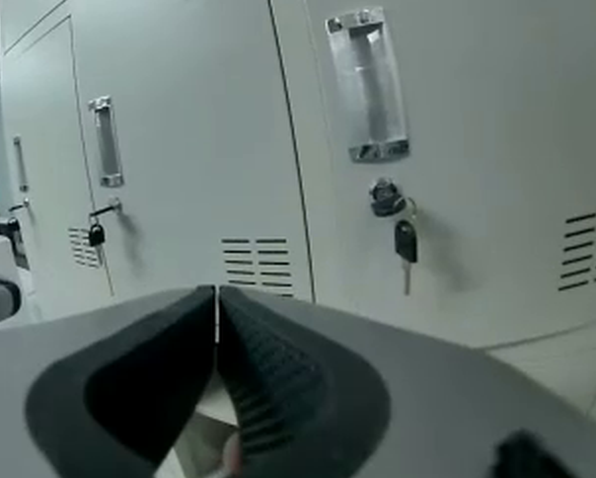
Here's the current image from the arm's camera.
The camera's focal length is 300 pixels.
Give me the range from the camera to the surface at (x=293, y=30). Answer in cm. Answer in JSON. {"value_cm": 20.7}
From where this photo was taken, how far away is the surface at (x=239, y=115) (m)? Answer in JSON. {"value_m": 0.246}
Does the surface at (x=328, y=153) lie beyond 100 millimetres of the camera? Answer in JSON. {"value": true}
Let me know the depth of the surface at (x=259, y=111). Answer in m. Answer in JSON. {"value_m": 0.240}
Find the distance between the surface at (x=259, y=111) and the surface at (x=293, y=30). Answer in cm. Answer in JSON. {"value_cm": 7.6}
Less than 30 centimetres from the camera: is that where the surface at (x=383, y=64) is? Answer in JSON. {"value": true}
